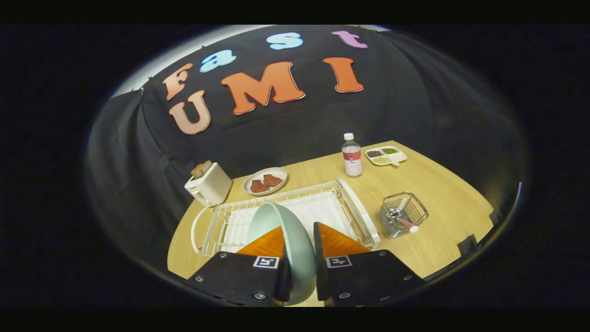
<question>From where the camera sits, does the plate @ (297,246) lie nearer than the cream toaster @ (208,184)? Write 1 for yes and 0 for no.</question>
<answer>1</answer>
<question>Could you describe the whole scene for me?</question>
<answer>A gripper with orange fingers is at a light wood-coloured table set with kitchen items, including a toaster, a dish rack, a bottle and a wire basket. Behind the table hangs a dark curtain with big colourful letters spelling "Fast UMI". The view is rounded by a wide fisheye lens with black around it.</answer>
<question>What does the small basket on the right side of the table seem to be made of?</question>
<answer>It seems to be made of metal wire.</answer>
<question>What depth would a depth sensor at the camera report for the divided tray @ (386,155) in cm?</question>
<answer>roughly 50.4 cm</answer>
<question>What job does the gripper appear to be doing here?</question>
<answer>Handling a dish at a drying rack</answer>
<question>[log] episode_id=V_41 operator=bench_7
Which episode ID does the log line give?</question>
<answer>The log line gives the episode ID as V_41.</answer>
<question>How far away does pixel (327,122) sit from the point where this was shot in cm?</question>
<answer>roughly 62.7 cm</answer>
